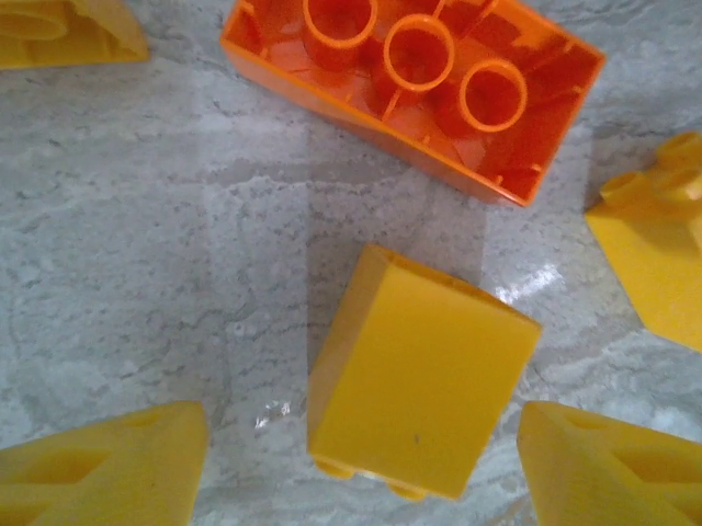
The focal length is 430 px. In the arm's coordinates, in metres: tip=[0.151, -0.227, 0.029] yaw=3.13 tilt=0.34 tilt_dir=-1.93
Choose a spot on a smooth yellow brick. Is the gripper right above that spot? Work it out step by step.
Smooth yellow brick: pixel (422, 384)
Going straight down, the gripper lands at: (362, 425)
Gap right in the image ≈ 0.009 m
Gap up in the image ≈ 0.015 m
Image right, in the arm's axes = (cos(yaw), sin(yaw)) = (cos(3.13), sin(3.13)) = (-1.000, 0.012)
Image up, in the arm's axes = (-sin(yaw), cos(yaw)) = (-0.012, -1.000)
Move = gap right × image right + gap up × image up = 0.009 × (-1.000, 0.012) + 0.015 × (-0.012, -1.000) = (-0.009, -0.015) m
Goal = tip + move = (0.151, -0.227) + (-0.009, -0.015) = (0.142, -0.242) m
Distance to move = √((-0.009)² + (-0.015)²) = 0.017 m
Lined up (within 0.02 m)? 0.017 < 0.02, so yes
